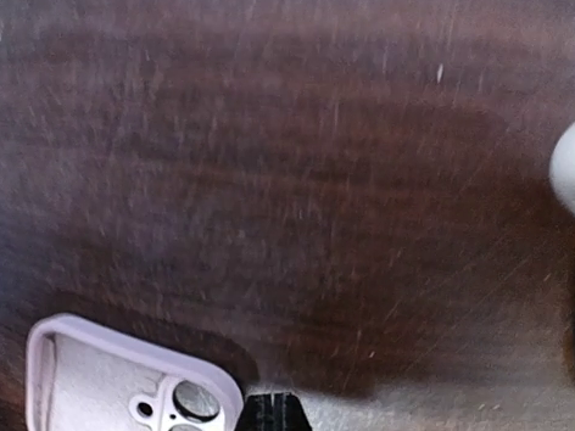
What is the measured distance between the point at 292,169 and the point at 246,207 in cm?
1.7

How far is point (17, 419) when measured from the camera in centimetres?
13.2

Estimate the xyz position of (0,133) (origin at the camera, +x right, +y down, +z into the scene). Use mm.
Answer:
(-106, -29, 125)

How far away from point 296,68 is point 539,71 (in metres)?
0.074

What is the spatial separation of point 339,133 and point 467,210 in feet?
0.137

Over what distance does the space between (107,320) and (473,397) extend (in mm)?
118

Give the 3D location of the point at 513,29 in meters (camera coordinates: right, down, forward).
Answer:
(0.069, -0.055, 0.103)

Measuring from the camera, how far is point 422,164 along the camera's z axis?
0.358 feet

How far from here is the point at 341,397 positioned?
0.116 m

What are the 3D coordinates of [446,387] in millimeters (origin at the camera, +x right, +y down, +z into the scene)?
(48, 52, 112)

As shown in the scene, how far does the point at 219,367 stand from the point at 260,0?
111 mm

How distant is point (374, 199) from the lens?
0.111 metres

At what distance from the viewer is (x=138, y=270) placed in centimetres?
12.1

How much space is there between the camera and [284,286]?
11.5 centimetres

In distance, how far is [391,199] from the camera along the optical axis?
0.111 m

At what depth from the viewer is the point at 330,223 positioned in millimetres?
113

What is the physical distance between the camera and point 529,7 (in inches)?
4.00

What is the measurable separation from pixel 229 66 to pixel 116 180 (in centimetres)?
4.9
